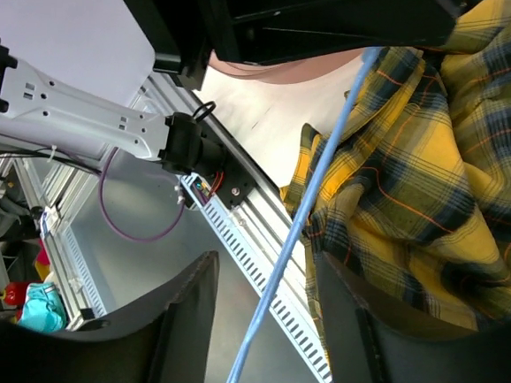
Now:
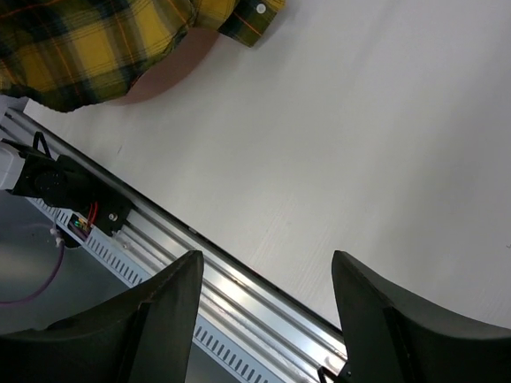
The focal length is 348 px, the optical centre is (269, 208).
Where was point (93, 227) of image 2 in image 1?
[213, 195]
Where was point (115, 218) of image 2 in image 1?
[237, 193]
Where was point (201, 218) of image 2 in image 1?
hidden
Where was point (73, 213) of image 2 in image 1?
[198, 176]
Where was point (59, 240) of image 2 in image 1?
[181, 198]
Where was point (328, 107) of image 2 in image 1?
hidden
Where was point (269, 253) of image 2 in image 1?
hidden
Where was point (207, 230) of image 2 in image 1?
hidden
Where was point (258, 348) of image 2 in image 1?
hidden
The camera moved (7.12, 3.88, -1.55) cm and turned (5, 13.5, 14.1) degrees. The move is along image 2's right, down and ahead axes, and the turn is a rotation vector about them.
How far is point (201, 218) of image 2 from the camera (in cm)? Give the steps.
In image 1: hidden, so can't triangulate
Depth ≈ 53.1 cm
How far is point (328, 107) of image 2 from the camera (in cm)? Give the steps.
In image 1: hidden, so can't triangulate
Depth ≈ 47.8 cm
